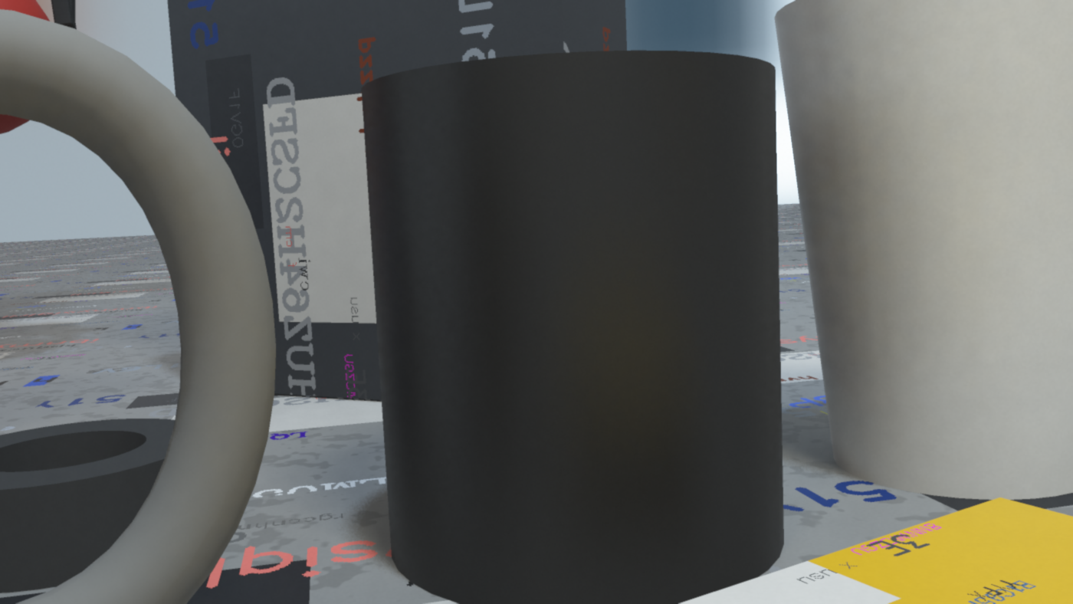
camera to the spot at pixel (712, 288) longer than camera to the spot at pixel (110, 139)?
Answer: Yes
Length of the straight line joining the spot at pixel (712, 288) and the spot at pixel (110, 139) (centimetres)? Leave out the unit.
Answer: 9.0
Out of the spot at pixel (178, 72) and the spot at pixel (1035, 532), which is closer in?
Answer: spot at pixel (1035, 532)
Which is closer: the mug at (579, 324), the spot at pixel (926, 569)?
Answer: spot at pixel (926, 569)
